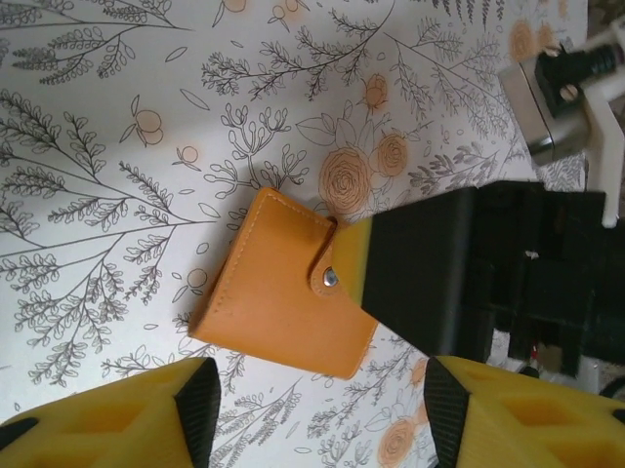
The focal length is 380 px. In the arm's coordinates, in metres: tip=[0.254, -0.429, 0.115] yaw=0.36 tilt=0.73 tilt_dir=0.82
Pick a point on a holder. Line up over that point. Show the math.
Holder: pixel (278, 297)
Spot straight below the gripper: (186, 288)
Error right in the picture ≈ 0.039 m
Error up in the picture ≈ -0.009 m
Picture right, in the arm's axes = (cos(yaw), sin(yaw)) = (cos(0.36), sin(0.36)) = (0.936, 0.352)
Picture up, in the arm's axes = (-sin(yaw), cos(yaw)) = (-0.352, 0.936)
Move = error right × picture right + error up × picture up = 0.039 × (0.936, 0.352) + (-0.009) × (-0.352, 0.936) = (0.040, 0.005) m
Target = tip + move = (0.254, -0.429) + (0.040, 0.005) = (0.294, -0.424) m
Length of the move = √(0.040² + 0.005²) = 0.040 m
Lined up before moving (within 0.02 m)? 0.040 ≥ 0.02, so no
